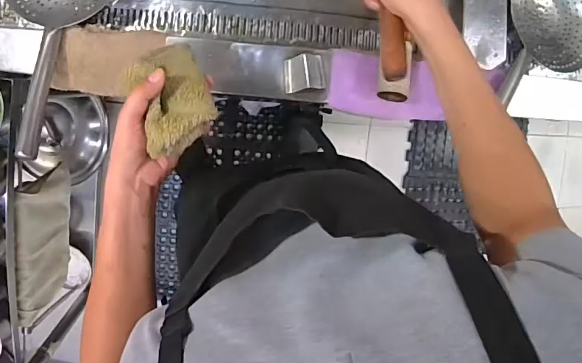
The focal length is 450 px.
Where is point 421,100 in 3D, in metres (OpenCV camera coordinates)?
(0.197, -0.114, 0.649)

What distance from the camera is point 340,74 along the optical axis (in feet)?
2.15

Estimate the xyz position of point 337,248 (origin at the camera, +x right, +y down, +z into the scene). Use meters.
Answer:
(0.036, 0.052, 0.340)

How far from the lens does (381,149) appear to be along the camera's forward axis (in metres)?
1.42

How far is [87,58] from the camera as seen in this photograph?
625 millimetres

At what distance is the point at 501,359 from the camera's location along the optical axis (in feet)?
0.72

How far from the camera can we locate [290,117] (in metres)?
1.40

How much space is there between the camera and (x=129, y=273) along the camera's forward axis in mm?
453

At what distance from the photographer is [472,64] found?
399mm

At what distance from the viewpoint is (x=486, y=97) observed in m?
0.40

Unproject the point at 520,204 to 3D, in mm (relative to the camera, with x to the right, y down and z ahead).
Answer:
(225, 33, 407)

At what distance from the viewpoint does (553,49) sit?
2.419 ft

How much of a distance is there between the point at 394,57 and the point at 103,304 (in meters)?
0.39
